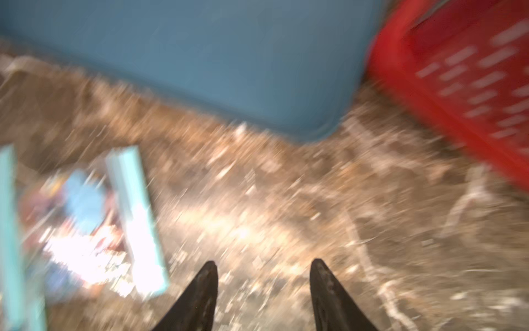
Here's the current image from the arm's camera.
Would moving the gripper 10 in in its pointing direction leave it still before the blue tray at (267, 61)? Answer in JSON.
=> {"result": false}
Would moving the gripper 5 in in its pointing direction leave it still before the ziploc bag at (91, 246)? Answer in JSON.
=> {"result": false}
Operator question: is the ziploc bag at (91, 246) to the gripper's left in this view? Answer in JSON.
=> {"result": true}
